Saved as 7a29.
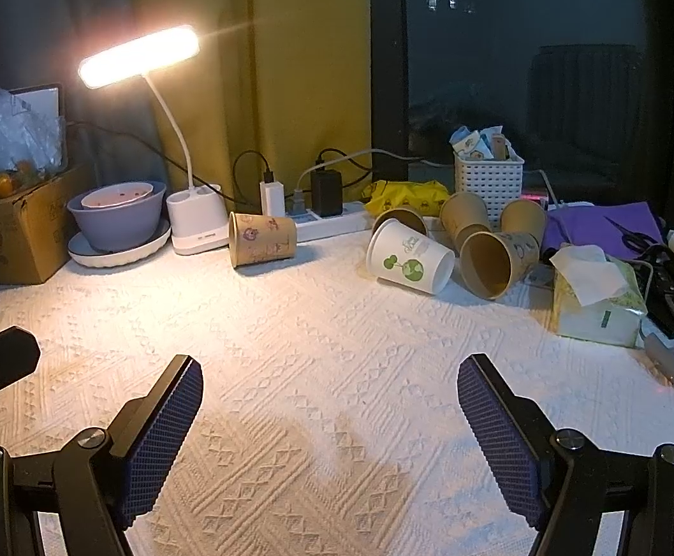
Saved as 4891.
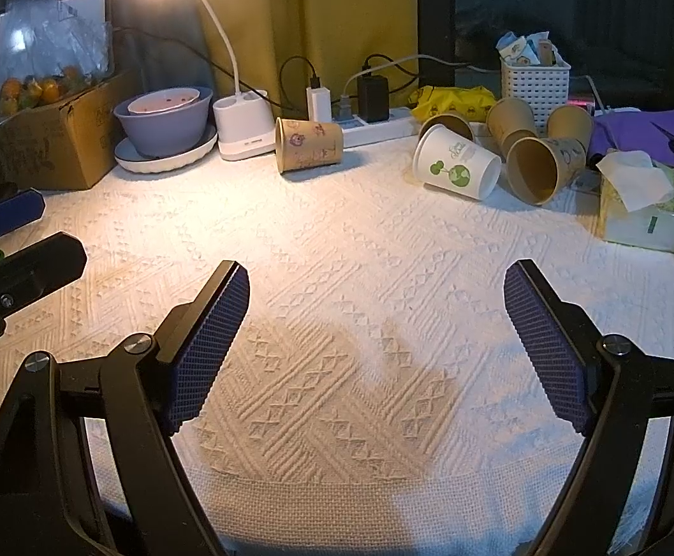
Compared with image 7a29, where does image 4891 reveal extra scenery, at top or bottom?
Bottom

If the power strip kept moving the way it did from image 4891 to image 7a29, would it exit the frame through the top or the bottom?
The bottom

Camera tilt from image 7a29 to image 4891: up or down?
Down

